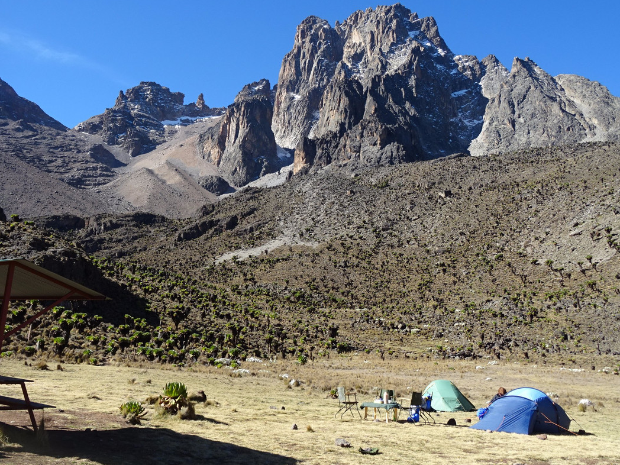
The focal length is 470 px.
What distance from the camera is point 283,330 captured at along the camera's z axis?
51.6 meters

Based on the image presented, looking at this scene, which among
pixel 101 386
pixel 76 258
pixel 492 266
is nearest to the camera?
pixel 101 386

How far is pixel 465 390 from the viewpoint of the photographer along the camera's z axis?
26.0 m

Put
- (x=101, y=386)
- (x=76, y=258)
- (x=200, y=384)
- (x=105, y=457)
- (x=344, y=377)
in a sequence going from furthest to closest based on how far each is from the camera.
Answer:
(x=76, y=258) > (x=344, y=377) > (x=200, y=384) > (x=101, y=386) > (x=105, y=457)

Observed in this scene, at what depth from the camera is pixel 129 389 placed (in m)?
17.9

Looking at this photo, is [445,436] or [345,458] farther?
[445,436]

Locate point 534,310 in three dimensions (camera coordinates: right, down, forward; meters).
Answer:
(24.82, 8.68, 52.39)

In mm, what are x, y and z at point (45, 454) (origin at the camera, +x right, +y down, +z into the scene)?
(-5110, 4278, 9147)

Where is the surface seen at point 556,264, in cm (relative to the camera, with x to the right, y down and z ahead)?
(3271, 428, 6272)

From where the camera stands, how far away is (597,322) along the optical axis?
4711 cm

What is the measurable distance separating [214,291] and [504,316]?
3916cm

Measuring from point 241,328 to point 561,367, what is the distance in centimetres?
2841

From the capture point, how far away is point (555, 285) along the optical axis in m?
57.6

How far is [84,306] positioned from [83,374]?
65.1 ft

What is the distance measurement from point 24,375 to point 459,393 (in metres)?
17.5

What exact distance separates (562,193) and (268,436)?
79.8 meters

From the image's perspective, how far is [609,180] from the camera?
74.6 metres

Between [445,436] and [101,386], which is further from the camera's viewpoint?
[101,386]

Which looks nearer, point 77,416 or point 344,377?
point 77,416

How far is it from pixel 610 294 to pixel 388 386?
3729 cm

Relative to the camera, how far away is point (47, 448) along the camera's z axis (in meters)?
9.50

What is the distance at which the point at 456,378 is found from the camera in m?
30.7

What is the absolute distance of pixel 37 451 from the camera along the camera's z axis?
928 cm
